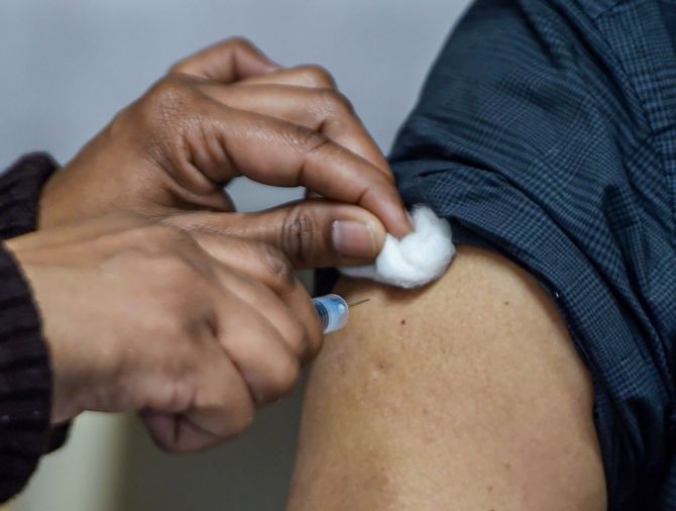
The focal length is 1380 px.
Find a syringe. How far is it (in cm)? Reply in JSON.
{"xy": [333, 311], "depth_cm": 41.4}
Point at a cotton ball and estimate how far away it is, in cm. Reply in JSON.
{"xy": [412, 253], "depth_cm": 41.4}
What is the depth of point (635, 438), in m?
0.42
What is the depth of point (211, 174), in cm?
45.7
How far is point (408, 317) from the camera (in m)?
0.42
